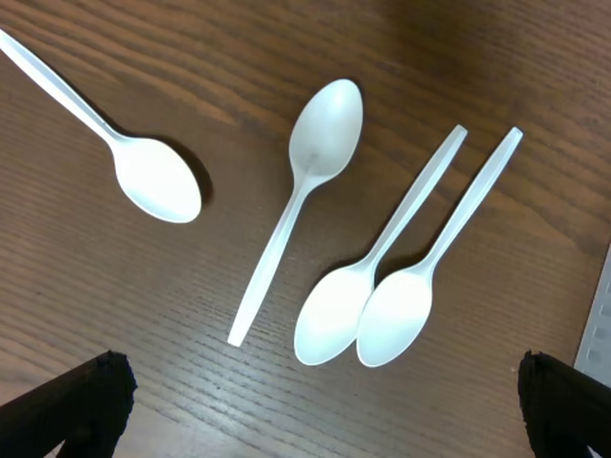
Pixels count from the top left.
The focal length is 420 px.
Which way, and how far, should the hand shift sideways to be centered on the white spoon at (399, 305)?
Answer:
Roughly 4.6cm to the right for the white spoon at (399, 305).
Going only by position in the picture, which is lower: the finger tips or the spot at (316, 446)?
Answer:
In the picture, the spot at (316, 446) appears lower than the finger tips.
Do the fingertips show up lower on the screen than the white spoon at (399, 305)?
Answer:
Yes.
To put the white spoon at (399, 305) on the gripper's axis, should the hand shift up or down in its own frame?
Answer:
For pointing at the white spoon at (399, 305), the required vertical shift in the gripper's own frame is down.
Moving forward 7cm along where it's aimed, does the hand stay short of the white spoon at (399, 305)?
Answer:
yes
